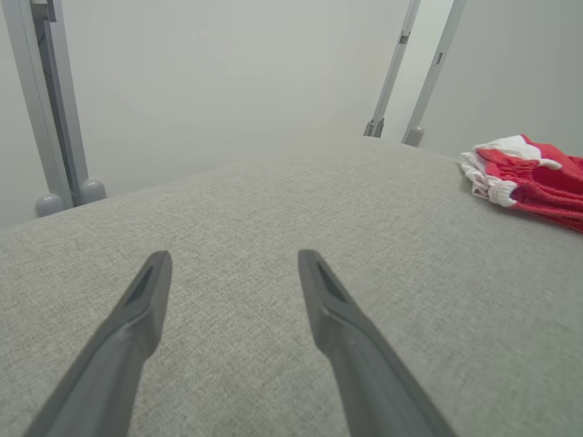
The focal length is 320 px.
Q: What's the distance from my viewpoint to the surface at 83,240? No need to be exact. Answer in a sentence.
A: The camera's distance to the surface at 83,240 comes out to 18 cm.
Q: distance from camera to the surface at 172,196? No need to be exact. Answer in a sentence.
A: The z-distance from the camera to the surface at 172,196 is 26 cm.
Q: i need the depth for the surface at 356,236
No need to be exact. Answer in a sentence.
A: The surface at 356,236 appears at a camera distance of 23 cm.
Q: At what distance from the camera does the surface at 525,104 appear? No need to be exact. Answer in a sentence.
A: The estimated depth of the surface at 525,104 from the camera is 90 cm.
